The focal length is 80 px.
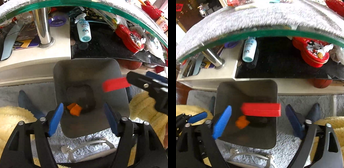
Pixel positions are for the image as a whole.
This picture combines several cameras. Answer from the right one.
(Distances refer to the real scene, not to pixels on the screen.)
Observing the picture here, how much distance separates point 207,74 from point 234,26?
276 millimetres

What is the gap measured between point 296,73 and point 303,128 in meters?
0.20

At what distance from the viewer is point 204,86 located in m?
0.42

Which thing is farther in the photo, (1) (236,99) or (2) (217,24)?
(1) (236,99)

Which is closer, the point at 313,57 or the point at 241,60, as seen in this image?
the point at 313,57

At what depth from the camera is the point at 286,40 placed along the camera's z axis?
0.28m

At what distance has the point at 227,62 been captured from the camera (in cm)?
28.5

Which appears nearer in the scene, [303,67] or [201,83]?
[303,67]

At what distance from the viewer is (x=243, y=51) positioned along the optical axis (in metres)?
0.26

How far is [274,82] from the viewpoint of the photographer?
215 mm

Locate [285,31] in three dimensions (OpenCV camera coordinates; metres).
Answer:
(0.031, -0.061, 0.076)

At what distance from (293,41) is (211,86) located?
1.552 ft

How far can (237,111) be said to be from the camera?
20.9cm

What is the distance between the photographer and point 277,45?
0.921 feet

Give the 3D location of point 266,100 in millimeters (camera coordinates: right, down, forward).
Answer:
(16, 43, 203)

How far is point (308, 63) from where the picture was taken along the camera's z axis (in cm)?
22.8

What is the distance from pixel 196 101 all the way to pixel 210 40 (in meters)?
0.67
